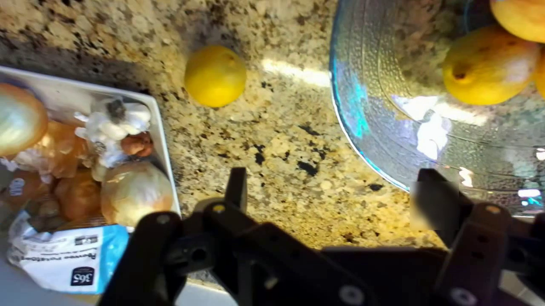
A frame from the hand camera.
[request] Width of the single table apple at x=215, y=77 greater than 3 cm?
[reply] Yep
